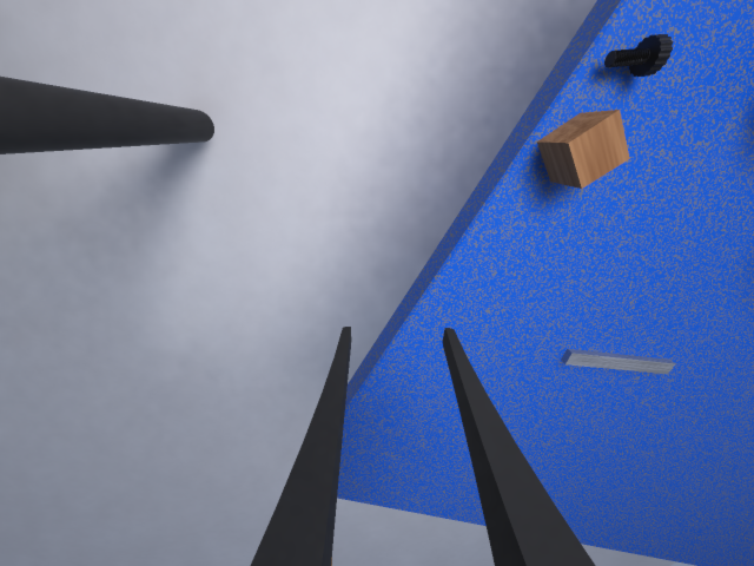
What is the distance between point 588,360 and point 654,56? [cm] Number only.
23.3

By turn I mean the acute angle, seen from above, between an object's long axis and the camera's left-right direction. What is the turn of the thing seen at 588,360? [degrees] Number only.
12

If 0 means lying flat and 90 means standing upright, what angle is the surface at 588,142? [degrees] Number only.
0

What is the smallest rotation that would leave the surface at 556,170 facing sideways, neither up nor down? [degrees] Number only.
0

